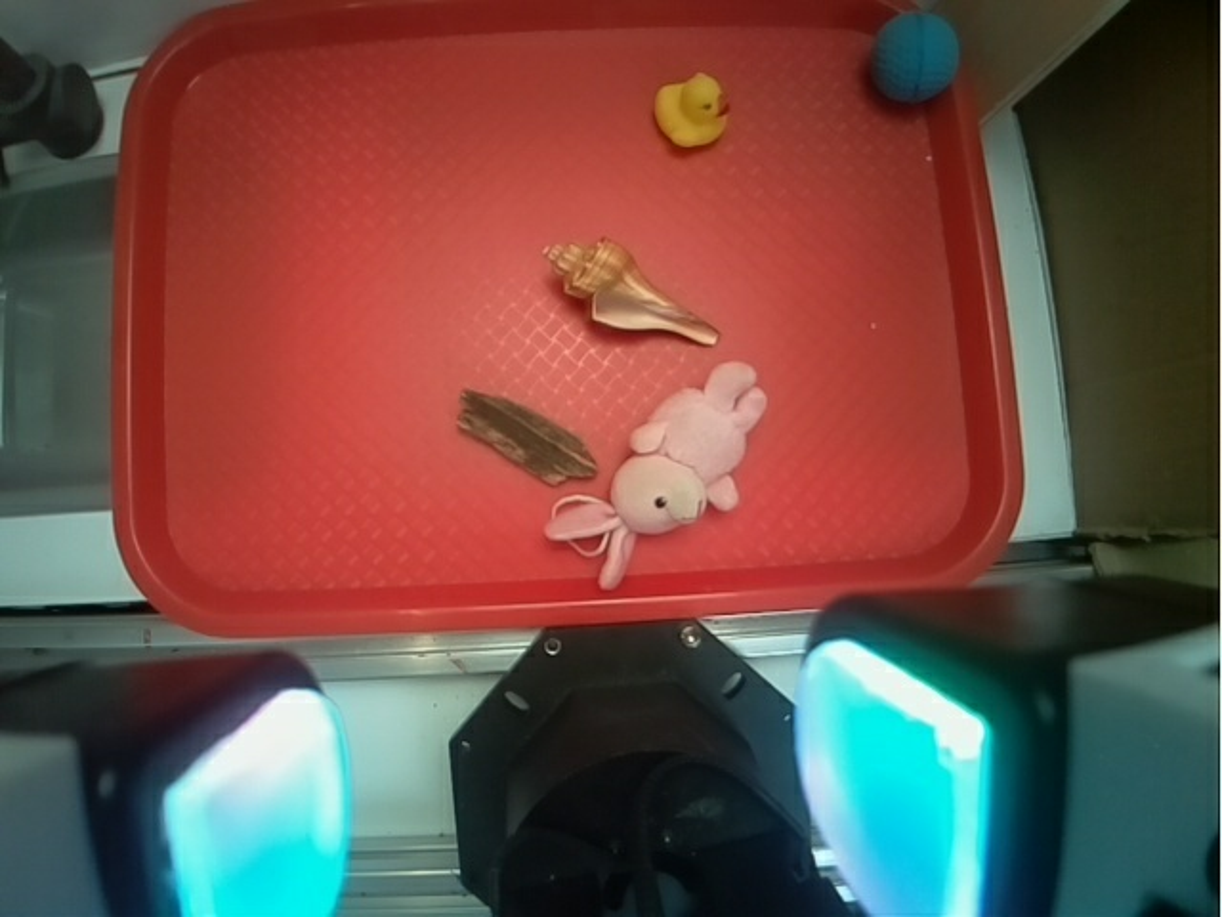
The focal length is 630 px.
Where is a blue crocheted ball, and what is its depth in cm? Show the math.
Position in the image: (917, 56)
Endpoints: (871, 58), (959, 58)
Apparent size = 959 - 871 = 88 px
Real size ≈ 3.9 cm
Depth = focal length · real size / apparent size = 630 · 3.9 / 88 = 27.9 cm
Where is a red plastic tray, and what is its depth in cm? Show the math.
Position in the image: (342, 285)
Endpoints: (115, 319), (1005, 319)
Apparent size = 1005 - 115 = 890 px
Real size ≈ 41.2 cm
Depth = focal length · real size / apparent size = 630 · 41.2 / 890 = 29.2 cm
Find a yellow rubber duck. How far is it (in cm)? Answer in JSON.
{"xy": [692, 109], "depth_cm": 27.6}
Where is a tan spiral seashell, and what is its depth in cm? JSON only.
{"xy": [627, 297], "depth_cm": 27.0}
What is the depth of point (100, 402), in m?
0.29
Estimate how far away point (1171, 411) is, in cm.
24.0
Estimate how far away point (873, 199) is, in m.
0.30
